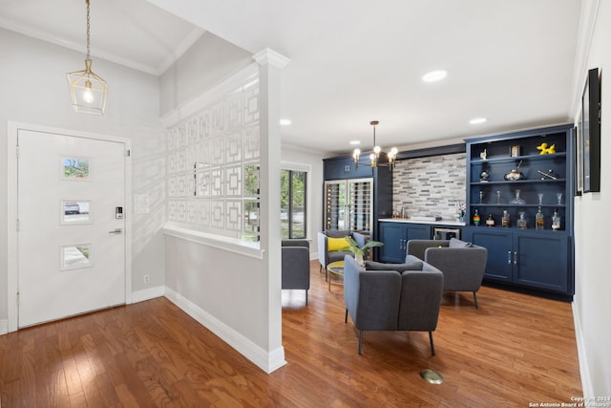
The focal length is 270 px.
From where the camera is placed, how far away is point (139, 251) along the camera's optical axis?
11.6ft

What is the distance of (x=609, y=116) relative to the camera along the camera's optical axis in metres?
1.15

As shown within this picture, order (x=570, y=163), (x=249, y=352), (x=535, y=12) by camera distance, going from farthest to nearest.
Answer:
(x=570, y=163)
(x=249, y=352)
(x=535, y=12)

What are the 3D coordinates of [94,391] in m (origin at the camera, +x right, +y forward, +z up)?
(-1.46, 1.90, -1.30)

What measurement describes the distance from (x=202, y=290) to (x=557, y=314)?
409 cm

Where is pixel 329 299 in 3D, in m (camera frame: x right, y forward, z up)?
(0.33, 3.67, -1.28)

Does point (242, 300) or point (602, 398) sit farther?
point (242, 300)

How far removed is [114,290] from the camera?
10.9ft

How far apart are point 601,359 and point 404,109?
290cm

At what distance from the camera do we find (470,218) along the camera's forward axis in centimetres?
463

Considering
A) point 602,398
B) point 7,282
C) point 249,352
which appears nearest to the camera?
point 602,398

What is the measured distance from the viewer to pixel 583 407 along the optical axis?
5.82ft

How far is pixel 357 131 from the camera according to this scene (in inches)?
181

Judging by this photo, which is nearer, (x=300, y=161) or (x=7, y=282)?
(x=7, y=282)

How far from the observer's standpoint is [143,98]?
11.7 feet

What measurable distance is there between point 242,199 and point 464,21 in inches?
83.1

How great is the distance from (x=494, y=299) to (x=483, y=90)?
274cm

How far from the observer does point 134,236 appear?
3.47m

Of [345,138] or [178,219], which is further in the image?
[345,138]

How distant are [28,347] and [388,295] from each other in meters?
3.20

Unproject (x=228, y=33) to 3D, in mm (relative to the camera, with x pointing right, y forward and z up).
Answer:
(-535, 1913, 1184)

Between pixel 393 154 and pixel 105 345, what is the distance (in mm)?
3939

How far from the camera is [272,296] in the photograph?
2127mm
